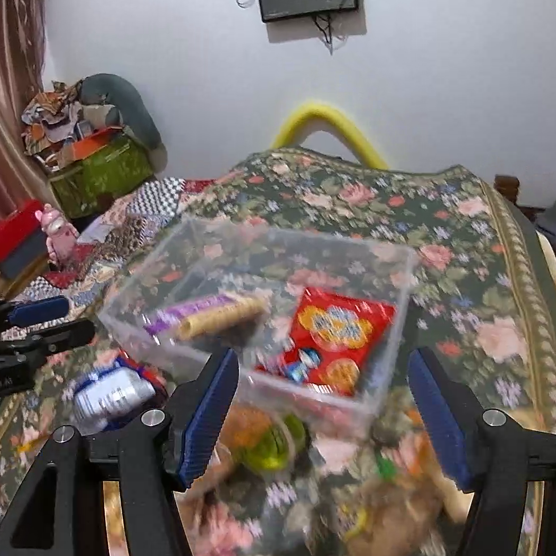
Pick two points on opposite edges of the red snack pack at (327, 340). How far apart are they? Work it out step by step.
Actual size ≈ 6.9 cm
Edges: (290, 330), (368, 351)
Apparent size = √((368 − 290)² + (351 − 330)²) = 81 px
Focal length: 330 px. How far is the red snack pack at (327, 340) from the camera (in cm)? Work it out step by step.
Distance from the camera = focal length × actual size / apparent size = 330 × 6.9 / 81 = 28.1 cm
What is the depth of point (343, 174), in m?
0.617
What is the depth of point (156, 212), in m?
0.927
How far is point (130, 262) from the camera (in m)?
0.486
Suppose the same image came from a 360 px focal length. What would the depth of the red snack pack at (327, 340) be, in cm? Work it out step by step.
Distance from the camera = focal length × actual size / apparent size = 360 × 6.9 / 81 = 30.7 cm
